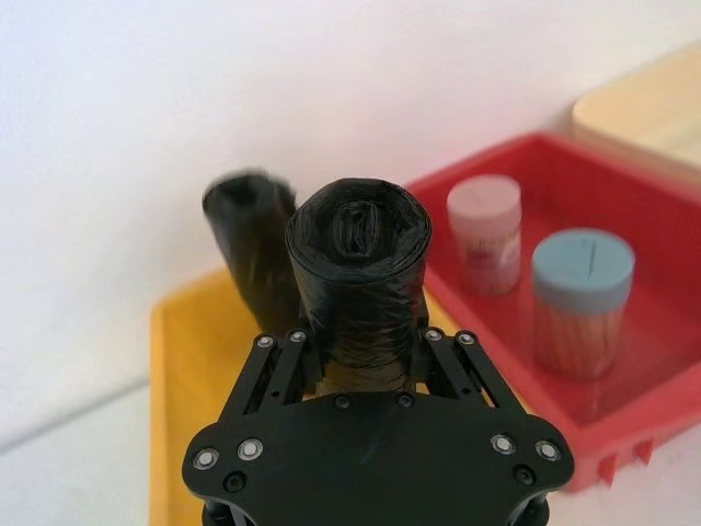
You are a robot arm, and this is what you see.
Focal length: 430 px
[request] the yellow plastic bin at (641, 119) or the red plastic bin at (615, 419) nearer to camera
[reply] Closer: the red plastic bin
[request] Quick check: the pink-lidded jar at (485, 202) wider than 0.07 metres? Write 1 for yes and 0 for no.
[reply] 0
[request] How much does the pink-lidded jar at (485, 202) measure along its longest side?
[reply] It comes to about 0.09 metres.
